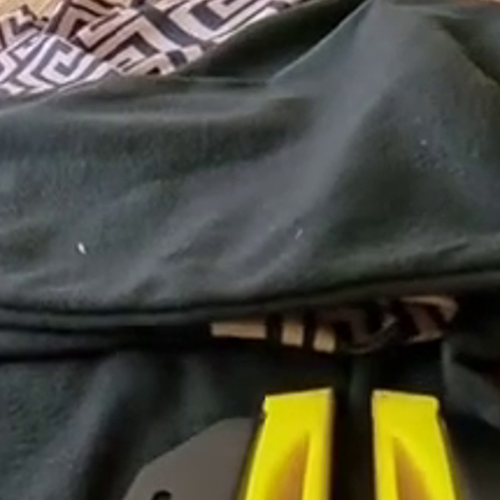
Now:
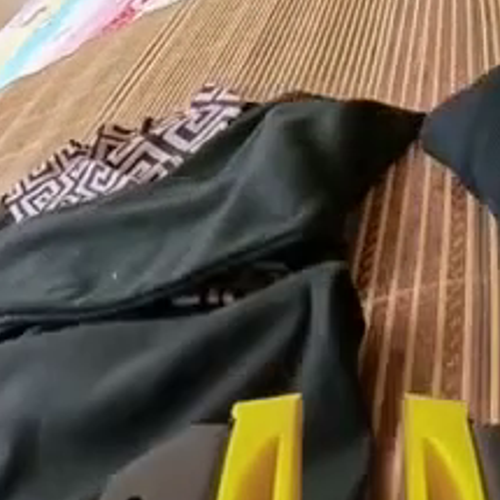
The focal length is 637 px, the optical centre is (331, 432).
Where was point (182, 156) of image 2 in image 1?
[201, 48]
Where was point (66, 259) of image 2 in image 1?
out of view
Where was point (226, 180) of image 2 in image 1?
[295, 97]
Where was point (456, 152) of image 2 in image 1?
out of view
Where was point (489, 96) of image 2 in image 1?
out of view
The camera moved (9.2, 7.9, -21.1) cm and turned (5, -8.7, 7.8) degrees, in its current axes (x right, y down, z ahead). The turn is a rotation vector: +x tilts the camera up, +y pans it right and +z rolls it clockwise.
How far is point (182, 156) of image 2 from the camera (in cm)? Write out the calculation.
Same point in image 1: (201, 48)
Lens distortion: too large to triangulate
Depth by eye ≈ 56.8 cm
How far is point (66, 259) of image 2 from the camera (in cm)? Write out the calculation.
Same point in image 1: out of view, so can't triangulate
Depth by eye ≈ 50.5 cm
